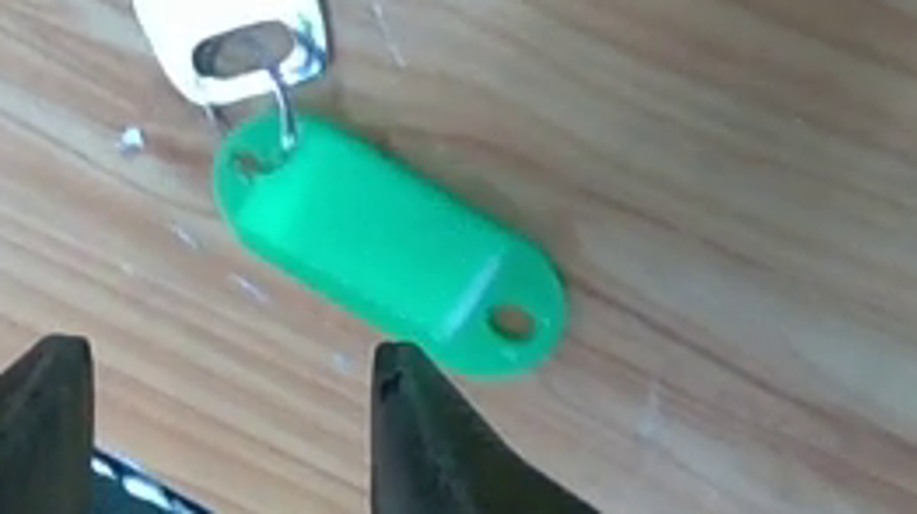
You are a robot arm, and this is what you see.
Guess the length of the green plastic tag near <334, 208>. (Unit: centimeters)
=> 4.9
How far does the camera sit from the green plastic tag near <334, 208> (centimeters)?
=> 17.3
